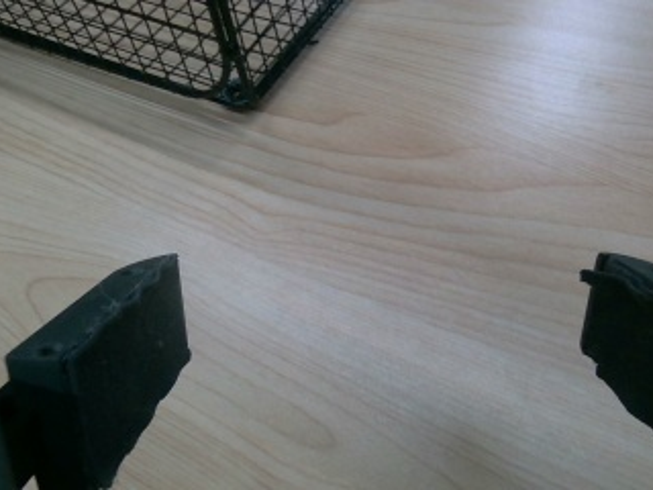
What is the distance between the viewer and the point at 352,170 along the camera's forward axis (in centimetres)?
18.6

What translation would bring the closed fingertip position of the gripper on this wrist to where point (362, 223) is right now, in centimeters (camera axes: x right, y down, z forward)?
(0.0, -1.7, 6.1)

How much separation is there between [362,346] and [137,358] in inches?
3.42

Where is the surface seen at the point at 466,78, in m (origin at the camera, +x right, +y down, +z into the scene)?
(0.067, -0.080, 0.210)

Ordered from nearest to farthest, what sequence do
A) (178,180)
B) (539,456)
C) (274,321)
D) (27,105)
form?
(539,456) < (274,321) < (178,180) < (27,105)

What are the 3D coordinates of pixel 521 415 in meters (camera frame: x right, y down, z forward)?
(0.060, 0.053, 0.134)

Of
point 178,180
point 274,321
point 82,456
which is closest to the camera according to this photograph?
point 82,456

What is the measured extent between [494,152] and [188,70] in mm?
151

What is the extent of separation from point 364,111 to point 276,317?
10.5cm

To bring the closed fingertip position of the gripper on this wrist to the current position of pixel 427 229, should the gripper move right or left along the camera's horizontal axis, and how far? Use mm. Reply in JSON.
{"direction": "right", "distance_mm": 25}

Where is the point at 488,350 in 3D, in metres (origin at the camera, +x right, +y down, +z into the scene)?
(0.054, 0.035, 0.145)

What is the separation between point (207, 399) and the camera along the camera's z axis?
14.2cm

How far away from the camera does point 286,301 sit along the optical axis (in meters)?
0.158

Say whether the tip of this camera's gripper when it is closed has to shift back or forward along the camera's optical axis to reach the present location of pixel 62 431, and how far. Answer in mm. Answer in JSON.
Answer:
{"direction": "back", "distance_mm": 50}

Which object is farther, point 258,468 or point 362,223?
point 362,223

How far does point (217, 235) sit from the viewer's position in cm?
17.4

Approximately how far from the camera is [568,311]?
5.90 inches

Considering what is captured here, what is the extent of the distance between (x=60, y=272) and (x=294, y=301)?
3.54 inches

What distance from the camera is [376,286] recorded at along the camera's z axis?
15.9cm

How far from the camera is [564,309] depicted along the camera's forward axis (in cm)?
15.0

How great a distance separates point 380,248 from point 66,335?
11.8cm

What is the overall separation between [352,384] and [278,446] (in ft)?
0.094

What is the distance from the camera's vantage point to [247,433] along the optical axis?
0.137 m

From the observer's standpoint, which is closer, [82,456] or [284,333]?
[82,456]

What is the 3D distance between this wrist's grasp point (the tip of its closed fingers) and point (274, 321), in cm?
5.6

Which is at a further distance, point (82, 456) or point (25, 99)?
point (25, 99)

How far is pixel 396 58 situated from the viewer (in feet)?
0.725
